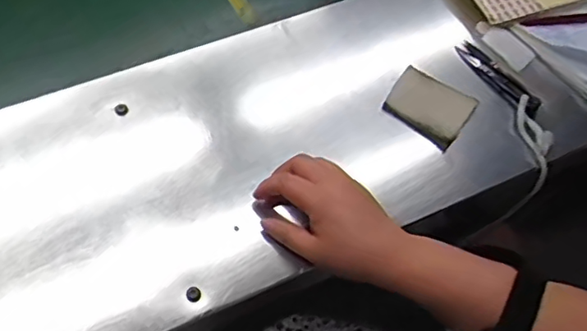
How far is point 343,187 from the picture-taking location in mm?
471

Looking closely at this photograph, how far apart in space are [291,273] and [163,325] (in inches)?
4.28

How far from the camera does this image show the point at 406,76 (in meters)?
0.586

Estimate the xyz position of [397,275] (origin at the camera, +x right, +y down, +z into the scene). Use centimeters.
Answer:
(7.7, 8.2, 44.2)

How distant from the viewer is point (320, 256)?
458 mm

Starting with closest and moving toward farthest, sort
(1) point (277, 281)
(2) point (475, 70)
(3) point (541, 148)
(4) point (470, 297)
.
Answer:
(4) point (470, 297)
(1) point (277, 281)
(3) point (541, 148)
(2) point (475, 70)

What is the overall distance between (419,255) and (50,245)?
0.956 feet

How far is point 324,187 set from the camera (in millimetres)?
464

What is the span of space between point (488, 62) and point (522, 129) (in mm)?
84

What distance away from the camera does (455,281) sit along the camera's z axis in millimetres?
432

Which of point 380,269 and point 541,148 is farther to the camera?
point 541,148

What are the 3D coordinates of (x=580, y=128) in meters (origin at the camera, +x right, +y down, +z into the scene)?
(0.274, -0.036, 0.581)

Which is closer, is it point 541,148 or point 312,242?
point 312,242

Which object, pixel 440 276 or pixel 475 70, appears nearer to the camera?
pixel 440 276

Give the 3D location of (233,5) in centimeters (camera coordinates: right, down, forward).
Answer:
(-7.1, -18.9, 68.5)

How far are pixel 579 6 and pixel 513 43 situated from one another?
91 millimetres

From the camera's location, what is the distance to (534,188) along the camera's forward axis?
581 millimetres

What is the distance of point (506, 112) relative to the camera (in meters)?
0.590

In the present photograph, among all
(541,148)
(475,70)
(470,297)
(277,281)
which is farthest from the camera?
(475,70)

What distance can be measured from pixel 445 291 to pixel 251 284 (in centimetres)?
14.7

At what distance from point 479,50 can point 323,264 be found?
0.302 metres

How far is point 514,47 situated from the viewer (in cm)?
62.9

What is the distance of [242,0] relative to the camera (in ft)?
2.272
